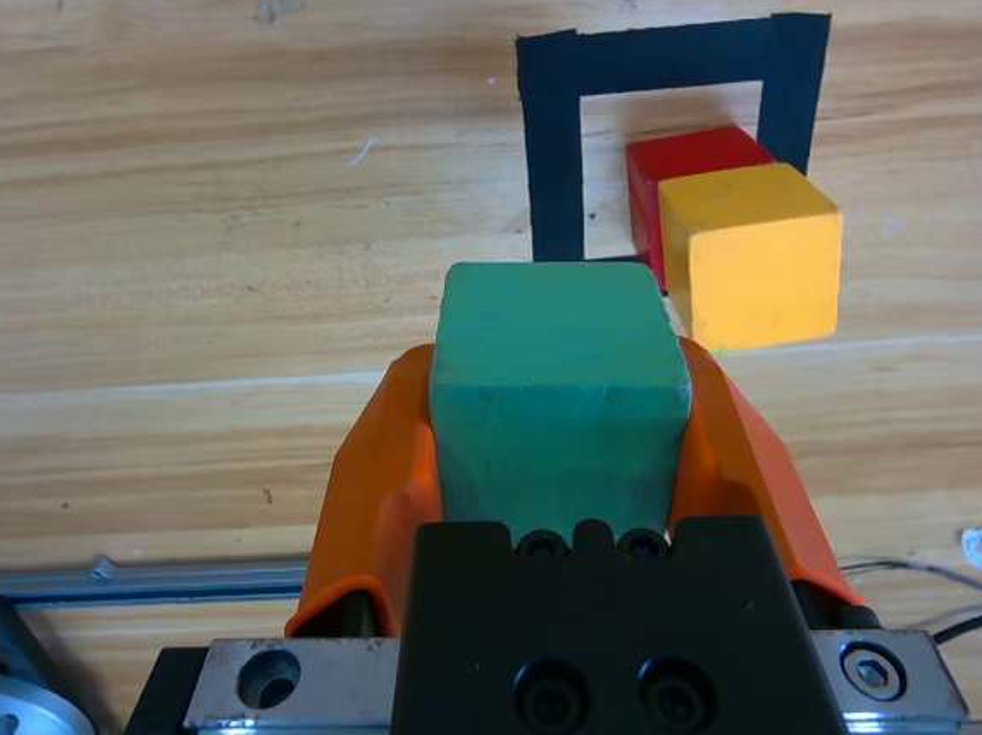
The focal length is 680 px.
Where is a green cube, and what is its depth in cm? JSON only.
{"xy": [555, 389], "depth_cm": 10.8}
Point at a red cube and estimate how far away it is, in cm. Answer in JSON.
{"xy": [688, 169], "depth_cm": 21.1}
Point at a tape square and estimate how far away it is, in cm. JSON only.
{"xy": [555, 135], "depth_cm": 24.1}
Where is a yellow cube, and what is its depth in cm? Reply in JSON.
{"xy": [753, 253], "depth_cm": 17.6}
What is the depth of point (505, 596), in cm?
7.1
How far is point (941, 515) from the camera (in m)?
0.339
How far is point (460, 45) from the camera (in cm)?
22.5
